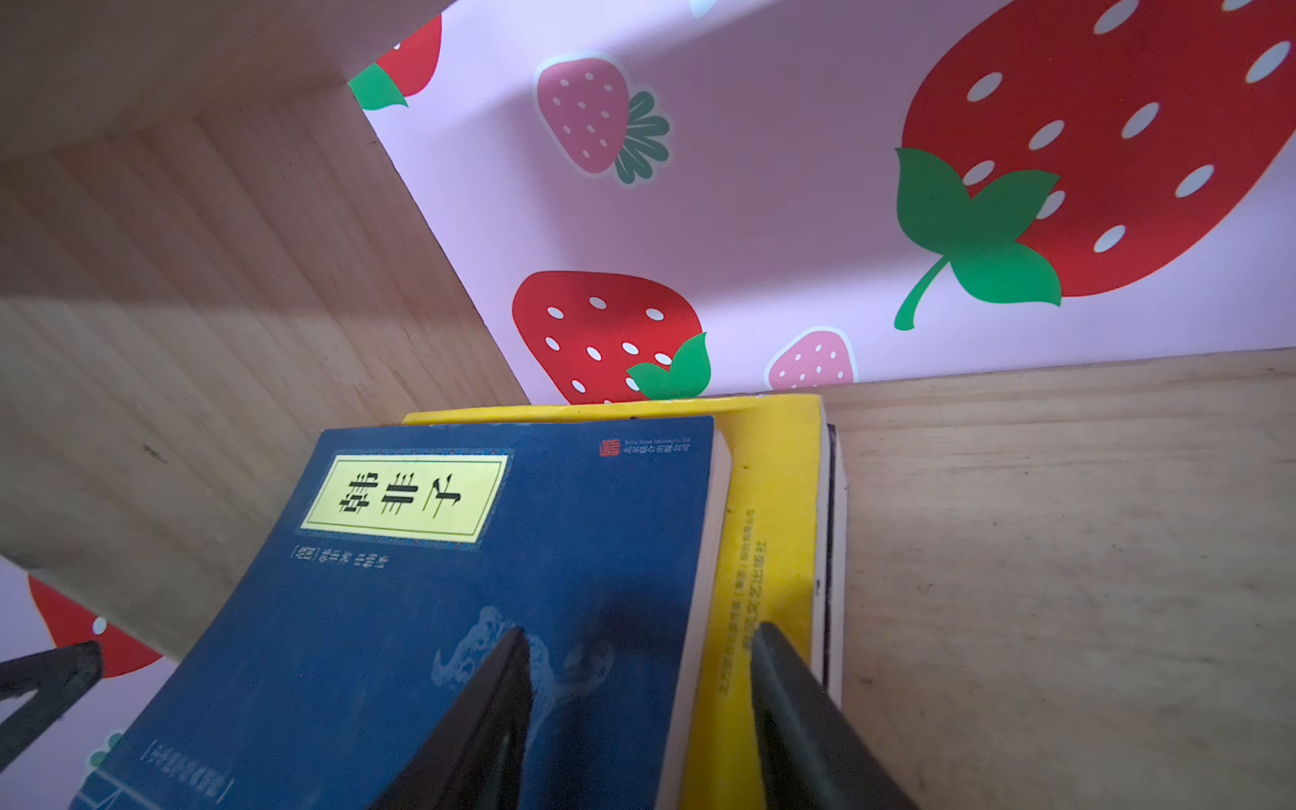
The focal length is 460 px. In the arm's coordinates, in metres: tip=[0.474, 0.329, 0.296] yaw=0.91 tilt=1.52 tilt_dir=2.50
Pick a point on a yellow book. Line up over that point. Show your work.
Yellow book: pixel (776, 434)
Going straight down, the gripper lands at: (649, 676)
Gap right in the image ≈ 0.044 m
Gap up in the image ≈ 0.062 m
Image right, in the arm's axes = (cos(yaw), sin(yaw)) = (cos(0.91), sin(0.91)) = (0.614, 0.790)
Image up, in the arm's axes = (-sin(yaw), cos(yaw)) = (-0.790, 0.614)
Move = gap right × image right + gap up × image up = 0.044 × (0.614, 0.790) + 0.062 × (-0.790, 0.614) = (-0.022, 0.073) m
New position = tip + move = (0.474, 0.329) + (-0.022, 0.073) = (0.452, 0.402) m
Length of the move = √((-0.022)² + 0.073²) = 0.076 m
Lined up already (within 0.02 m)? 0.076 ≥ 0.02, so no
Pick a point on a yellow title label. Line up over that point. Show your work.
Yellow title label: pixel (389, 496)
Going straight down, the gripper lands at: (649, 676)
Gap right in the image ≈ -0.090 m
Gap up in the image ≈ 0.069 m
Image right, in the arm's axes = (cos(yaw), sin(yaw)) = (cos(0.91), sin(0.91)) = (0.614, 0.790)
Image up, in the arm's axes = (-sin(yaw), cos(yaw)) = (-0.790, 0.614)
Move = gap right × image right + gap up × image up = -0.090 × (0.614, 0.790) + 0.069 × (-0.790, 0.614) = (-0.110, -0.029) m
New position = tip + move = (0.474, 0.329) + (-0.110, -0.029) = (0.364, 0.300) m
Length of the move = √((-0.110)² + (-0.029)²) = 0.114 m
Lined up already (within 0.02 m)? 0.114 ≥ 0.02, so no
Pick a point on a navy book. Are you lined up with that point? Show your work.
Navy book: pixel (447, 535)
Going straight down, the gripper lands at: (649, 676)
Gap right in the image ≈ -0.063 m
Gap up in the image ≈ 0.049 m
Image right, in the arm's axes = (cos(yaw), sin(yaw)) = (cos(0.91), sin(0.91)) = (0.614, 0.790)
Image up, in the arm's axes = (-sin(yaw), cos(yaw)) = (-0.790, 0.614)
Move = gap right × image right + gap up × image up = -0.063 × (0.614, 0.790) + 0.049 × (-0.790, 0.614) = (-0.077, -0.020) m
New position = tip + move = (0.474, 0.329) + (-0.077, -0.020) = (0.397, 0.309) m
Length of the move = √((-0.077)² + (-0.020)²) = 0.080 m
Lined up (within 0.02 m)? 0.080 ≥ 0.02, so no
